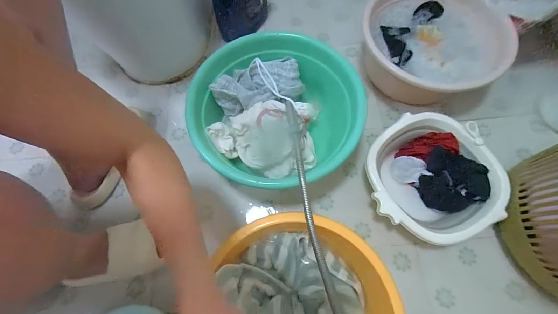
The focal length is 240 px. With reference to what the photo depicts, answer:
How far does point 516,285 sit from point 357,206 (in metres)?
0.358

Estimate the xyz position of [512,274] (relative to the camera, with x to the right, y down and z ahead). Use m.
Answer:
(0.507, 0.256, 0.523)

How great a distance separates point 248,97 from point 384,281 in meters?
0.467

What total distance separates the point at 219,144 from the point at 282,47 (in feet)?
0.942

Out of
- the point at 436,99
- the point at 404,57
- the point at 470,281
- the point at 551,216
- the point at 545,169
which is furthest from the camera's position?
the point at 436,99

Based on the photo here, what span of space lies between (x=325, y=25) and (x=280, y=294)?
3.428 ft

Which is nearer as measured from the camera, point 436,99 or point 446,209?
point 446,209

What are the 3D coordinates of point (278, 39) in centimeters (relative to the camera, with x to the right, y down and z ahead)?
(-0.1, -28.8, 59.0)

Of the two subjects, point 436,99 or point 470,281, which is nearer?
point 470,281

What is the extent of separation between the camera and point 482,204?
50.7 cm

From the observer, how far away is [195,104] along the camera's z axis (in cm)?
52.4

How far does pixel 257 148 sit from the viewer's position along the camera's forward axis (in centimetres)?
58.3

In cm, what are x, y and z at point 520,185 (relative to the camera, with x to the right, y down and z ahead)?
(48.9, 5.8, 48.8)

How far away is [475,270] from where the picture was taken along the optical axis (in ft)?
1.732

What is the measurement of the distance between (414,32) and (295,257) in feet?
2.149

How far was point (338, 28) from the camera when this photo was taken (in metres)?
1.053

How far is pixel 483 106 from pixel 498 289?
447mm

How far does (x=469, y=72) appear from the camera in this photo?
1.823 feet

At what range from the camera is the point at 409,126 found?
1.860 ft

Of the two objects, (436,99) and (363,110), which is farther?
(436,99)

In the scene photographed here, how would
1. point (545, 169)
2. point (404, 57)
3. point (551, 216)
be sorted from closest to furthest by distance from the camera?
point (551, 216), point (545, 169), point (404, 57)

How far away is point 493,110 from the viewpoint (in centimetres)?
64.9

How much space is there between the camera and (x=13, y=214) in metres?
0.452
